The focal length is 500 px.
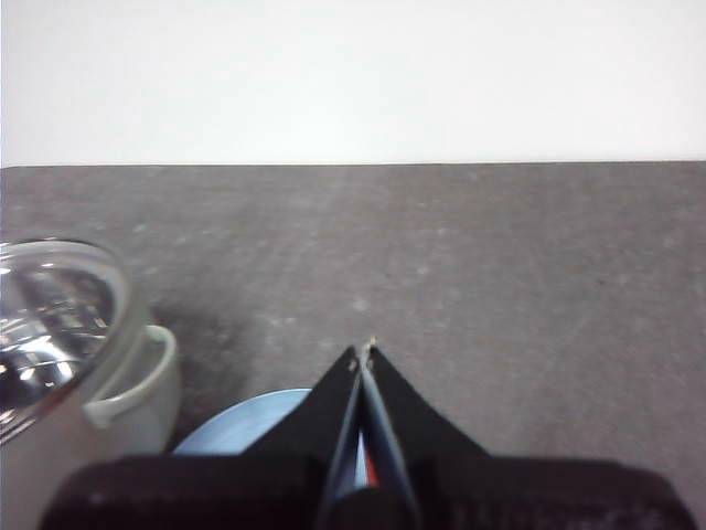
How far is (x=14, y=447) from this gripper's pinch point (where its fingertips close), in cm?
24.7

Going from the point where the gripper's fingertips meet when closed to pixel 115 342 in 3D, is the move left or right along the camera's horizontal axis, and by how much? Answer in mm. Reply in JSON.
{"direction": "left", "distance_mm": 161}

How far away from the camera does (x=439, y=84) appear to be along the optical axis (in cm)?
71.6

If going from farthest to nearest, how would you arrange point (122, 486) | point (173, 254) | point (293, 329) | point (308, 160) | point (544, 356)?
point (308, 160) → point (173, 254) → point (293, 329) → point (544, 356) → point (122, 486)

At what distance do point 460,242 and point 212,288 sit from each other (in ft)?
0.984

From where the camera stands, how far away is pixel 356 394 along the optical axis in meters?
0.109

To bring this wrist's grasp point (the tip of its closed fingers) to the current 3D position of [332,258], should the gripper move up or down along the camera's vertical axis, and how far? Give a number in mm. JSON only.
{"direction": "up", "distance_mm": 31}

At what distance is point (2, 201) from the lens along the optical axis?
31.83 inches

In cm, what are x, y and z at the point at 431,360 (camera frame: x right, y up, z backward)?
(6.5, -9.0, -46.2)

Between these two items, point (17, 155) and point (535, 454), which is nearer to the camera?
point (535, 454)

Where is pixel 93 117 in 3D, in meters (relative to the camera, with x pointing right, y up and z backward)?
(-0.451, 0.245, -0.839)

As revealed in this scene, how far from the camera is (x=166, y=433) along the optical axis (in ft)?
1.233

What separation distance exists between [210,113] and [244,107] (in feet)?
0.197

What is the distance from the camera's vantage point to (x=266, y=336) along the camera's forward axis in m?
0.507

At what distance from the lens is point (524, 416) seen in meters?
0.406

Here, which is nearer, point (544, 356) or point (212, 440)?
point (212, 440)

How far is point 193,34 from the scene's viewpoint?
0.730m

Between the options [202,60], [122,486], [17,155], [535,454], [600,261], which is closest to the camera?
[122,486]

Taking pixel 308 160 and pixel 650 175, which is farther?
pixel 308 160

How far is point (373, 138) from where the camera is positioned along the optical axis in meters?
0.782

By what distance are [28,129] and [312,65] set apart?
53.3cm

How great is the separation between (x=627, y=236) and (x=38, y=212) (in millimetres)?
826

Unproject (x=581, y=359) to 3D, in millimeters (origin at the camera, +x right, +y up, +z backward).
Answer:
(196, -86, -446)

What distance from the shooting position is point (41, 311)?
0.435m

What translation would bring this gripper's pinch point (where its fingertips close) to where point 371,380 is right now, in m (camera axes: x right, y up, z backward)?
(0.002, 0.001, 0.026)

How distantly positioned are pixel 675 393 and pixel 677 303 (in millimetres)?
118

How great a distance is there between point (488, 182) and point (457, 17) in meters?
0.223
